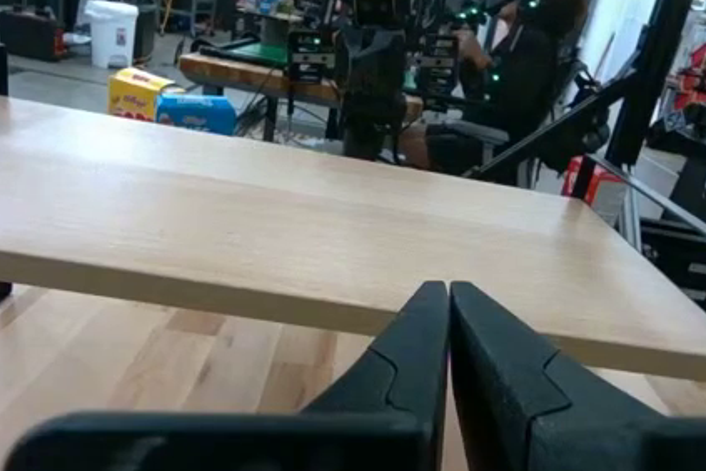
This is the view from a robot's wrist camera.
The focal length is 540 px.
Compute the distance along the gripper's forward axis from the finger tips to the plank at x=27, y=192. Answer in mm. Measured along the approach axis, the fingertips are short of the plank at x=27, y=192 by 109 mm.
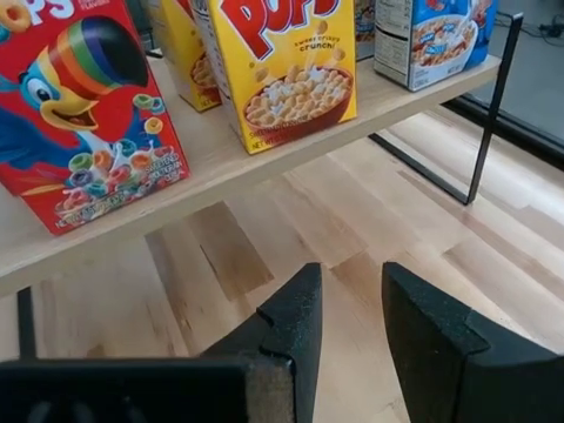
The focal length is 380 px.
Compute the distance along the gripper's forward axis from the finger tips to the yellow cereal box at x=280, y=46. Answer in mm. Measured along the approach axis, the fingertips are short of the yellow cereal box at x=280, y=46 by 110 mm.
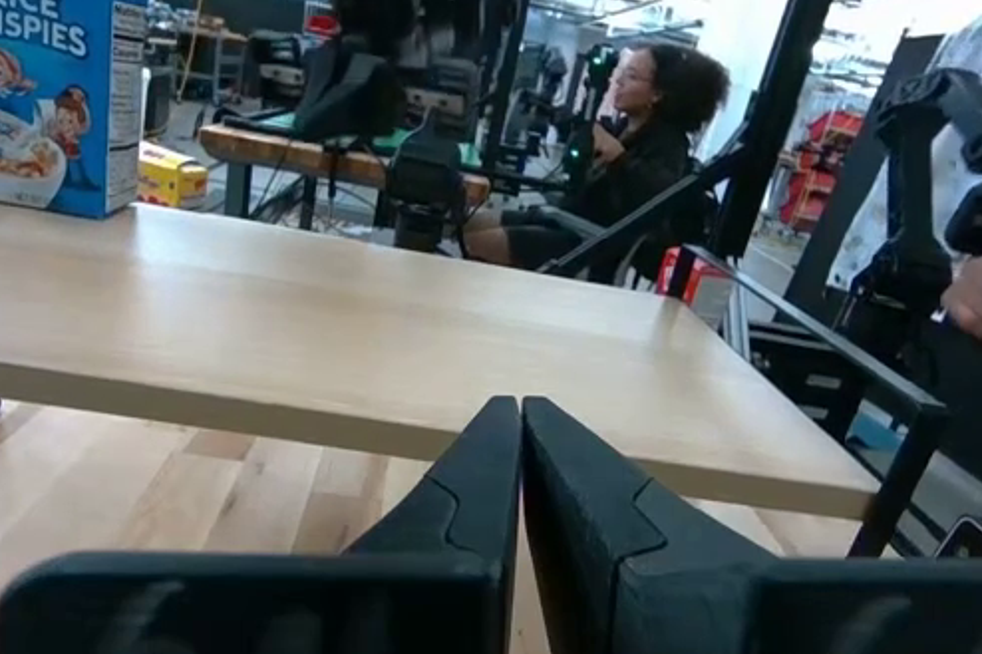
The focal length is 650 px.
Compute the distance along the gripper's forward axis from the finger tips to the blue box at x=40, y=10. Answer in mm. Measured along the approach axis, the fingertips are short of the blue box at x=40, y=10 by 211 mm.
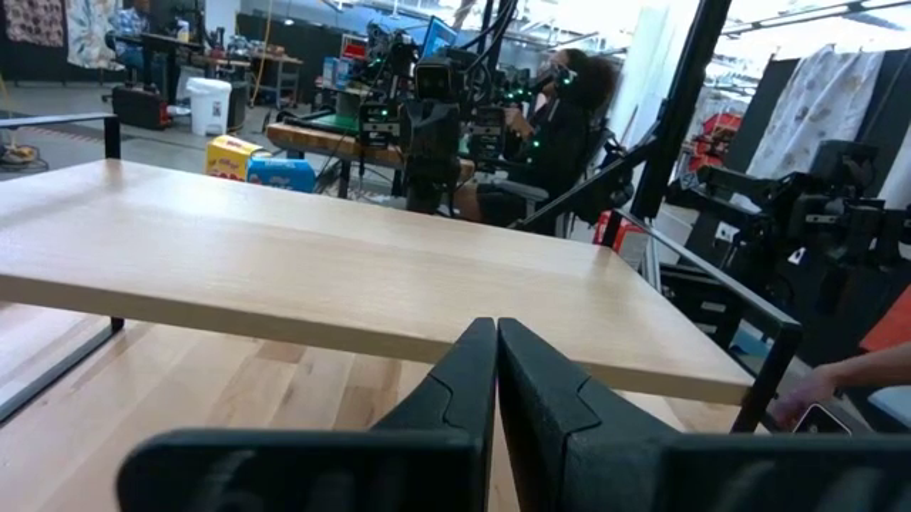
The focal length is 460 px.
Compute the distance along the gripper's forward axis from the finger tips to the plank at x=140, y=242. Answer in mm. Measured along the approach axis, the fingertips are short of the plank at x=140, y=242 by 108 mm.
